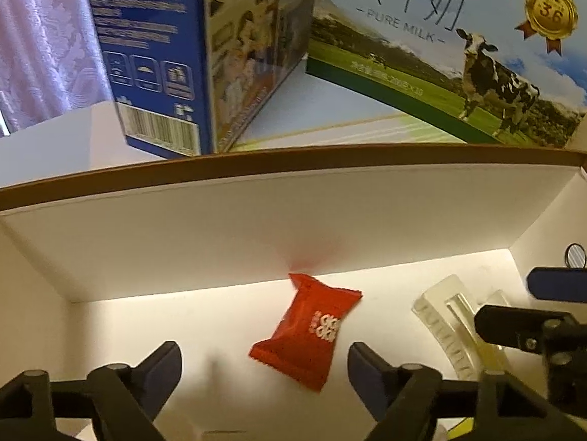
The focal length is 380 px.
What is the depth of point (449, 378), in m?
0.22
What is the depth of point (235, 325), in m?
0.23
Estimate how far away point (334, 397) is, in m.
0.21
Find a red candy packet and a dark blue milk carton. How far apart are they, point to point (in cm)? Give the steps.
Red candy packet: at (307, 331), depth ~ 21.0 cm
Dark blue milk carton: at (185, 36), depth ~ 19.1 cm
Gap in the image plane ~ 18.4 cm
Depth gap = 21.0 - 19.1 = 1.9 cm
Total distance = sqrt(gap in the image plane**2 + depth gap**2) = sqrt(18.4**2 + 1.9**2) = 18.5 cm
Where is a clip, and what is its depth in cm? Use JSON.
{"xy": [449, 326], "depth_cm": 20.8}
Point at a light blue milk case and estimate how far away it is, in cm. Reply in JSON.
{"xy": [455, 36], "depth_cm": 25.5}
